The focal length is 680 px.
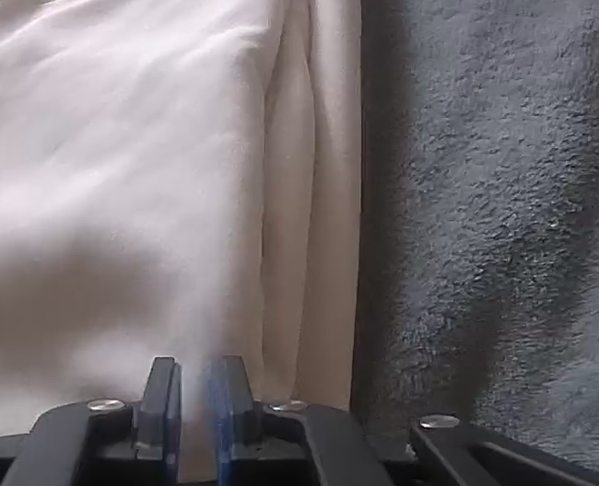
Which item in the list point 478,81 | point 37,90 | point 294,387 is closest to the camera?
point 294,387

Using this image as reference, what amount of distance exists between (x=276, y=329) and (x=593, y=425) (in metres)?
0.087

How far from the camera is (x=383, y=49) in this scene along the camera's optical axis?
0.266 m

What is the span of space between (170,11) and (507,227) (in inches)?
7.16

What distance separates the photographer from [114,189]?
22.4 centimetres

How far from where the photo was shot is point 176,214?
0.673 feet

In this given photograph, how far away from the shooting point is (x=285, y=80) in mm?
241

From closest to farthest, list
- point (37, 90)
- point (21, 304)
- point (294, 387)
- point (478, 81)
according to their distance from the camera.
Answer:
1. point (294, 387)
2. point (21, 304)
3. point (478, 81)
4. point (37, 90)

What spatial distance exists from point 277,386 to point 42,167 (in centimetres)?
12.7

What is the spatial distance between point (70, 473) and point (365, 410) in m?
0.124

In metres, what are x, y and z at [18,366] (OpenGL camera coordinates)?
(-0.085, -0.039, -0.198)

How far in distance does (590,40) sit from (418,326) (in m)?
0.122

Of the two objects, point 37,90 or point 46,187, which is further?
point 37,90

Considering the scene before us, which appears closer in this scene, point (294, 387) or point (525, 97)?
point (294, 387)

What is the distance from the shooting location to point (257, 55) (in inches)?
9.49

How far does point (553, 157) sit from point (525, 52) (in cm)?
5.1

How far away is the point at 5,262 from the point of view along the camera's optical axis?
0.214 meters

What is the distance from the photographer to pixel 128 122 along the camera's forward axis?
24.5 cm

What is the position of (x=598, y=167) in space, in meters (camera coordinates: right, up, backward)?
(0.093, 0.022, -0.197)

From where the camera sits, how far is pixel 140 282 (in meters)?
0.186

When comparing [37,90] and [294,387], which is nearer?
[294,387]

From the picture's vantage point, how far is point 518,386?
0.172 meters

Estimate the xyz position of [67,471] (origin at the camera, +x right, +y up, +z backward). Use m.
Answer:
(-0.026, -0.027, -0.072)
